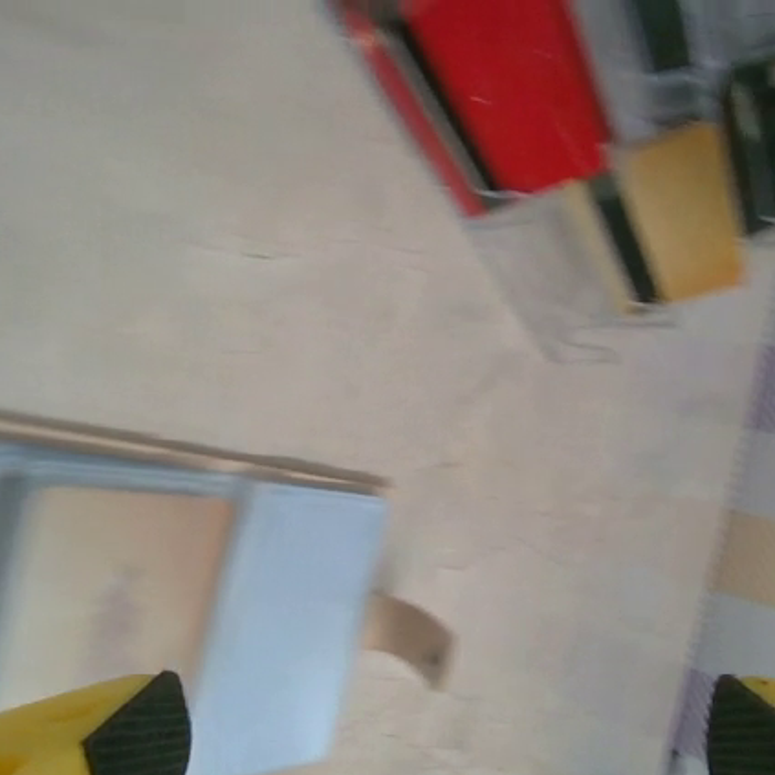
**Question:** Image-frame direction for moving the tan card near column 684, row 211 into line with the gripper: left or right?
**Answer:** Left.

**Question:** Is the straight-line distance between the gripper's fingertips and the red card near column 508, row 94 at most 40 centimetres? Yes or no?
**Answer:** Yes.

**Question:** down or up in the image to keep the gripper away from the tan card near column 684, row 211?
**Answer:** Down.

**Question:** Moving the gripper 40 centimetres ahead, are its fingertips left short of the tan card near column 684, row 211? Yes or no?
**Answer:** No.

